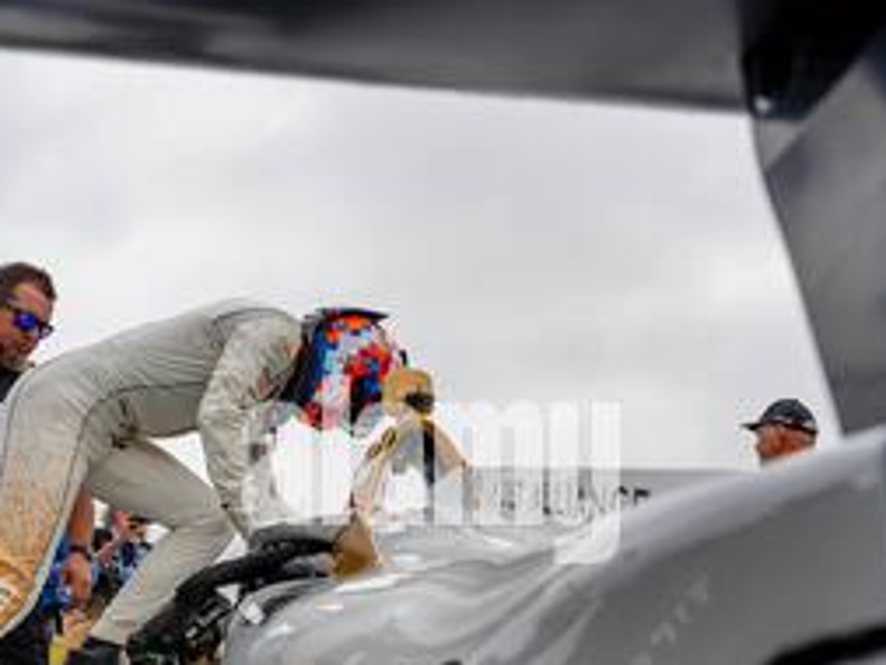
how far past the spot at <653, 1> is the blue and red helmet @ <341, 365>, depth-wise
Use cm. Round it. Digits only. -> 237
Report the depth value at the spot at <817, 180>. Use cm. Round it. Digits only. -> 218
Depth to the spot at <789, 610>, please. Use cm. Round it. Digits only. -> 210
Does the gap between the lens and the spot at <558, 64> exceed 500 cm? -> No.
what is distance between the blue and red helmet @ <341, 365> and the spot at <558, 64>
Use cm. Round it. Digits only. -> 234
